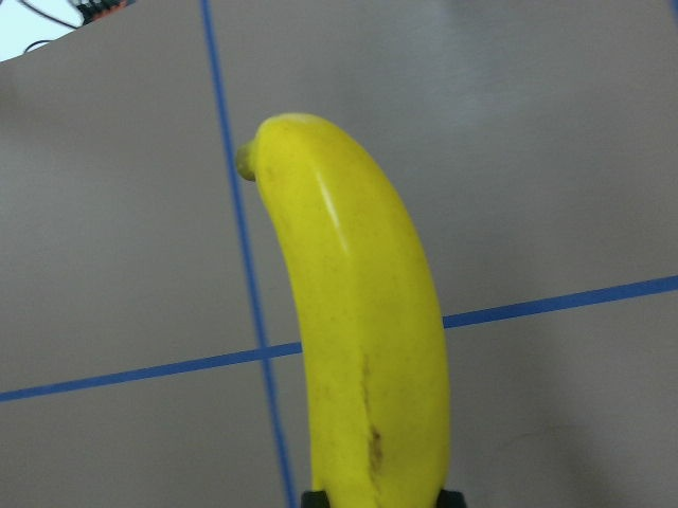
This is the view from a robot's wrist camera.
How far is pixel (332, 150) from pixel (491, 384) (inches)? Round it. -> 12
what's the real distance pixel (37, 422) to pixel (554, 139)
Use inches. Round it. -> 24
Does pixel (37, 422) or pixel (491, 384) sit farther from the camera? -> pixel (37, 422)
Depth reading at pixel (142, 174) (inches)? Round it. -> 20
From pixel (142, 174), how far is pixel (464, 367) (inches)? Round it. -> 15
